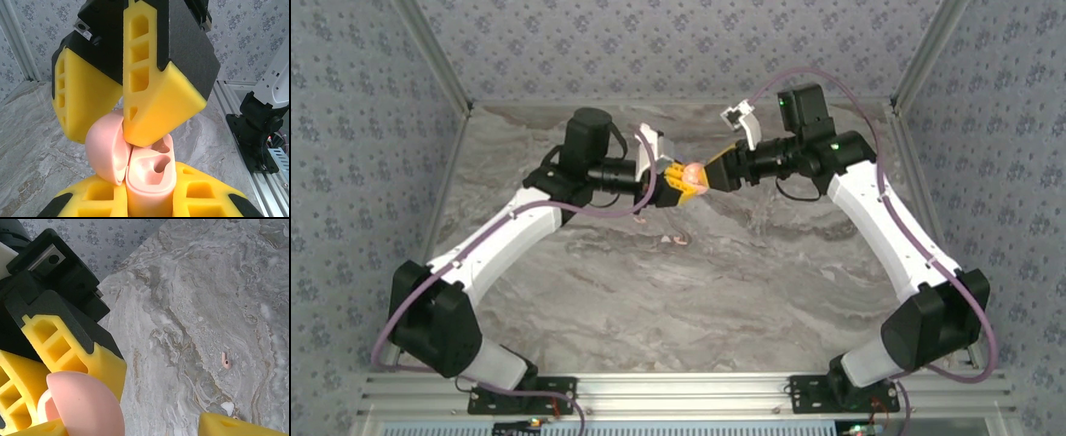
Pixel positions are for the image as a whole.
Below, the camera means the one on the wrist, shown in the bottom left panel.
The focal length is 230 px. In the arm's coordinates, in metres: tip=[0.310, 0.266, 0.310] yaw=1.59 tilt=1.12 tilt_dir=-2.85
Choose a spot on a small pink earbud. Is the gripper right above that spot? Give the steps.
Small pink earbud: at (225, 360)
Where the gripper would land: (137, 425)
Gap right in the image ≈ 0.013 m
Gap up in the image ≈ 0.163 m
Image right, in the arm's axes = (cos(yaw), sin(yaw)) = (cos(1.59), sin(1.59)) = (-0.019, 1.000)
Image up, in the arm's axes = (-sin(yaw), cos(yaw)) = (-1.000, -0.019)
Move = gap right × image right + gap up × image up = 0.013 × (-0.019, 1.000) + 0.163 × (-1.000, -0.019) = (-0.163, 0.010) m
New position = tip + move = (0.310, 0.266) + (-0.163, 0.010) = (0.147, 0.276) m
Length of the move = √((-0.163)² + 0.010²) = 0.163 m
Lined up (within 0.02 m)? 0.163 ≥ 0.02, so no
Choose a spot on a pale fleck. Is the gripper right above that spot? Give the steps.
Pale fleck: at (228, 407)
Where the gripper would land: (137, 425)
Gap right in the image ≈ -0.001 m
Gap up in the image ≈ 0.088 m
Image right, in the arm's axes = (cos(yaw), sin(yaw)) = (cos(1.59), sin(1.59)) = (-0.019, 1.000)
Image up, in the arm's axes = (-sin(yaw), cos(yaw)) = (-1.000, -0.019)
Move = gap right × image right + gap up × image up = -0.001 × (-0.019, 1.000) + 0.088 × (-1.000, -0.019) = (-0.088, -0.003) m
New position = tip + move = (0.310, 0.266) + (-0.088, -0.003) = (0.222, 0.263) m
Length of the move = √((-0.088)² + (-0.003)²) = 0.088 m
Lined up (within 0.02 m)? 0.088 ≥ 0.02, so no
